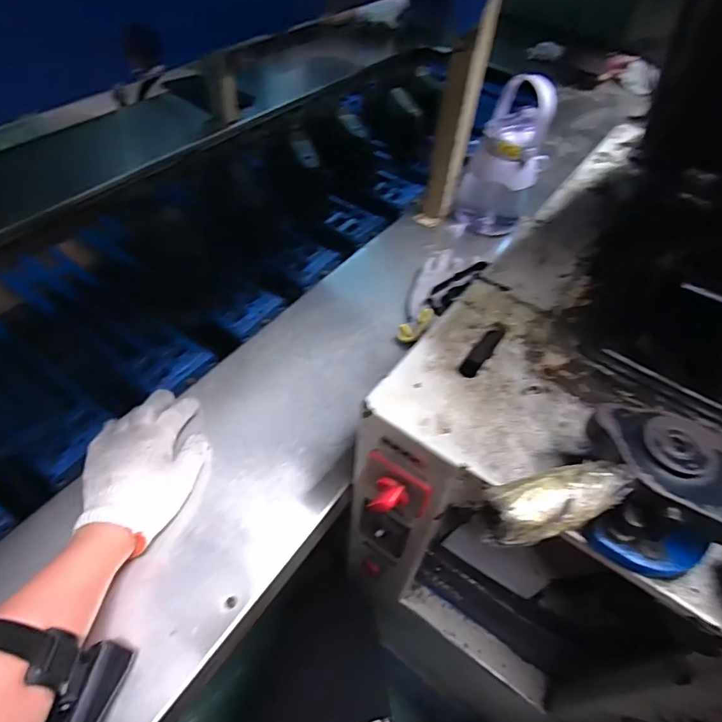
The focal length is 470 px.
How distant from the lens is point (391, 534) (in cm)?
50.7

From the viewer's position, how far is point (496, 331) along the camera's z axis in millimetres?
456

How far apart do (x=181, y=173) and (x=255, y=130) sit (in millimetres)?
227

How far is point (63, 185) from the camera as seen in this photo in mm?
1008

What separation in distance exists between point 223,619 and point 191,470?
0.14 m

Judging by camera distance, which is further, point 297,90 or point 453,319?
point 297,90

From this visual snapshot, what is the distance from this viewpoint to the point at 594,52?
1.33 m

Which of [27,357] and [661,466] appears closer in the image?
[661,466]

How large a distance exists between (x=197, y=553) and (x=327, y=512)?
0.428 ft

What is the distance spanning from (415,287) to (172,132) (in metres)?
0.74

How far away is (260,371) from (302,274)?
0.761ft

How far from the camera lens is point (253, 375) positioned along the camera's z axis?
589 mm

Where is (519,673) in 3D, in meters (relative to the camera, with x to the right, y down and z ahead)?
(0.199, 0.393, 0.591)

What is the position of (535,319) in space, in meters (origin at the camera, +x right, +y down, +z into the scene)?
(0.171, -0.040, 0.463)

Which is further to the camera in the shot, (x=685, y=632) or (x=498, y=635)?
(x=498, y=635)

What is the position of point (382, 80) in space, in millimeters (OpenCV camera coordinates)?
(59, -757, 1289)

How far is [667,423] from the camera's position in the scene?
302 mm

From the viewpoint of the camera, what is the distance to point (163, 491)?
1.489ft

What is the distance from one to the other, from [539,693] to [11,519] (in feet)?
2.09

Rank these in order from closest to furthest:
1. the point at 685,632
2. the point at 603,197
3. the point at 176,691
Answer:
the point at 685,632 < the point at 176,691 < the point at 603,197

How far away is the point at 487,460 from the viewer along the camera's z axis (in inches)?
14.13

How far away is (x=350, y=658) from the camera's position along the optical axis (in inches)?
30.07

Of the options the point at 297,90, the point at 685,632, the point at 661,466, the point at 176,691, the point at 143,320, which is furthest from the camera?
the point at 297,90
